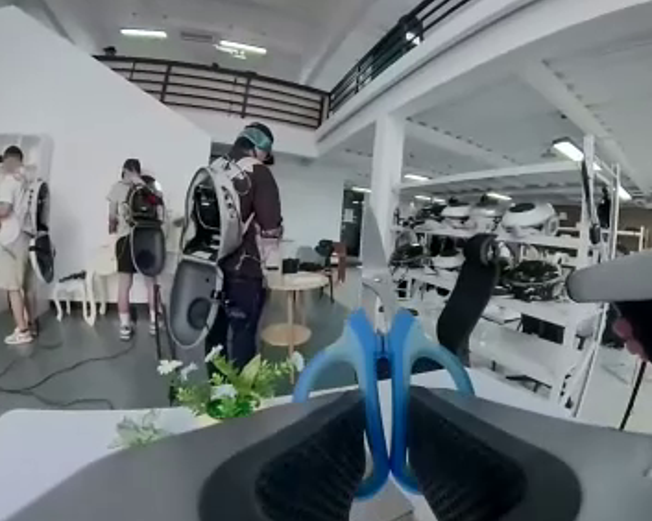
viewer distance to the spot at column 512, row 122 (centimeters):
272.5
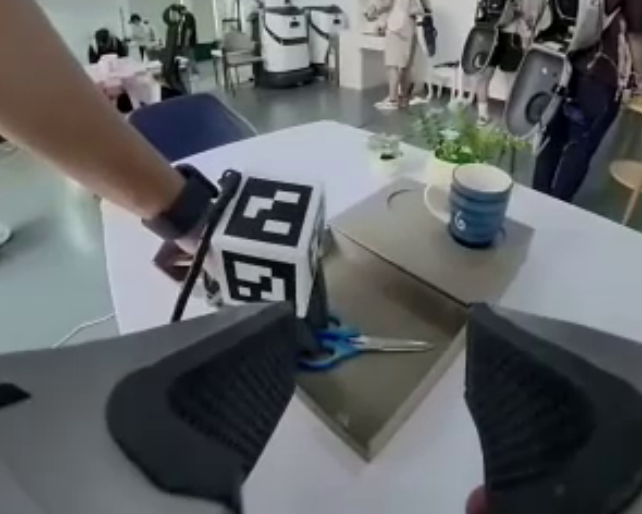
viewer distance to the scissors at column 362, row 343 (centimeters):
36.7
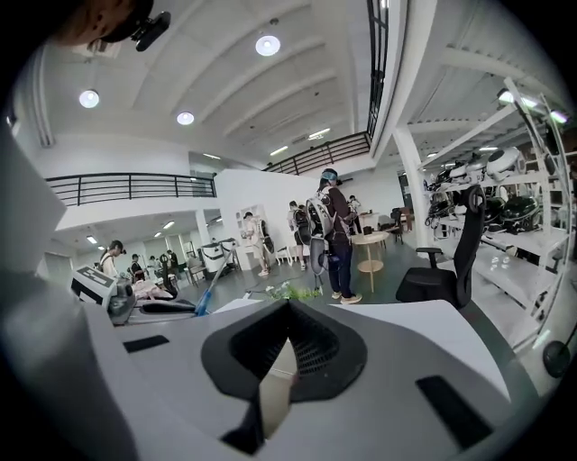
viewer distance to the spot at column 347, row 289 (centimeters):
154.3
